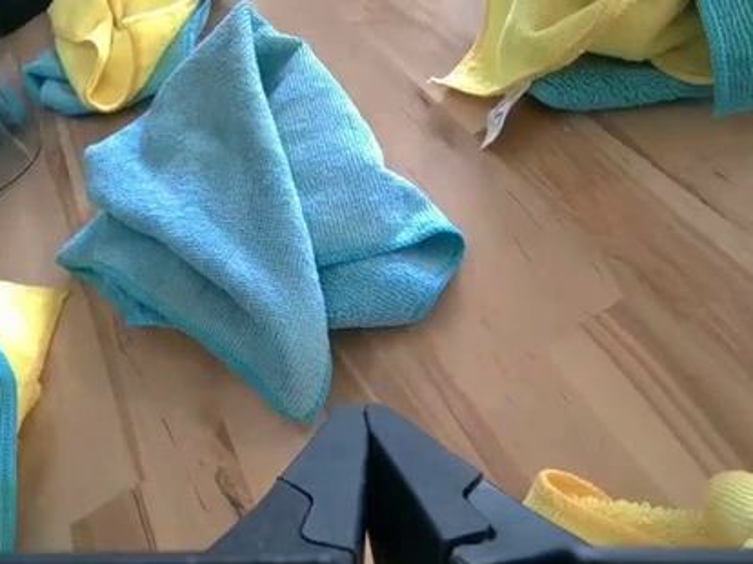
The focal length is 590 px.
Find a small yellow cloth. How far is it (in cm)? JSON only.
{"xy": [752, 515], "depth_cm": 14.6}
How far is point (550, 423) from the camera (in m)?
0.218
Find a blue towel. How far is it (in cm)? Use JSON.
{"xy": [262, 242], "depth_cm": 25.1}
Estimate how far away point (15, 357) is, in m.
0.314
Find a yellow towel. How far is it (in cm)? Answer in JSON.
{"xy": [113, 33], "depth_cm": 44.4}
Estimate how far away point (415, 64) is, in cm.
34.3
